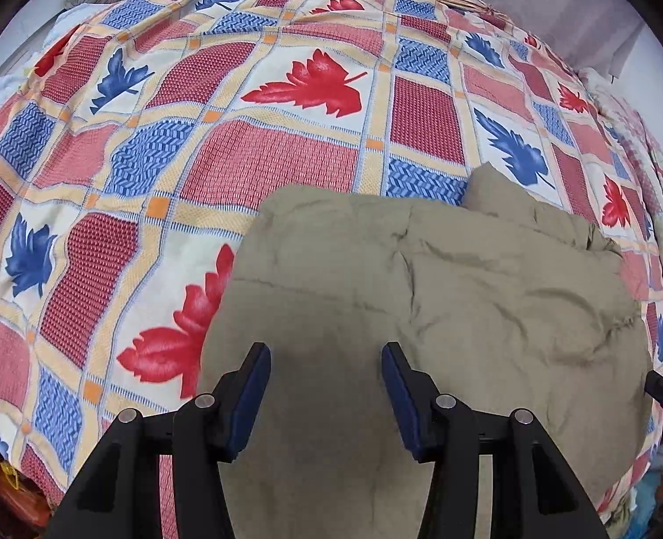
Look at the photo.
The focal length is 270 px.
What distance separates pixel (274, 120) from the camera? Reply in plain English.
The camera is 24.4 centimeters from pixel (274, 120).
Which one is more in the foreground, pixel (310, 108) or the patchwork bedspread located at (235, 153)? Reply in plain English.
The patchwork bedspread located at (235, 153) is in front.
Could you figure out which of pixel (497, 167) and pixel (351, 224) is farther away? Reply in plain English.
Pixel (497, 167) is the farther one.
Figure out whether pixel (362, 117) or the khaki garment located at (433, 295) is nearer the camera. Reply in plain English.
I'd say the khaki garment located at (433, 295).
